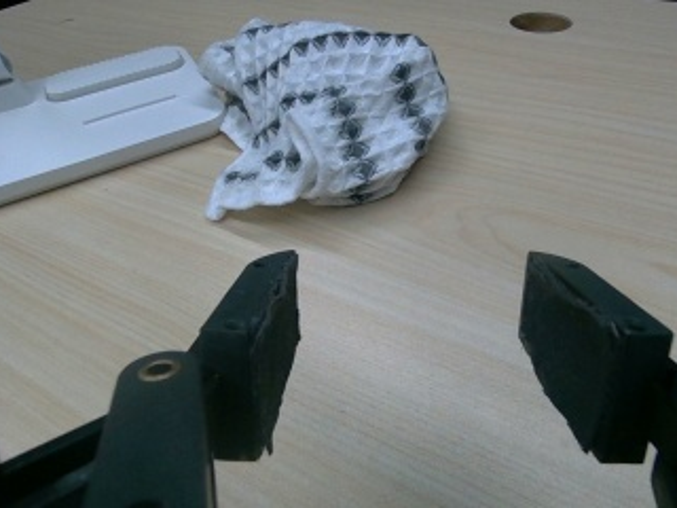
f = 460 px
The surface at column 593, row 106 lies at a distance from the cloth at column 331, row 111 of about 17 cm.
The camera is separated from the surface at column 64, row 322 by 19 cm.
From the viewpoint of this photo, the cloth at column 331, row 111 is 21 cm away.
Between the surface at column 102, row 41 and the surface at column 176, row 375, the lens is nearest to the surface at column 176, row 375.
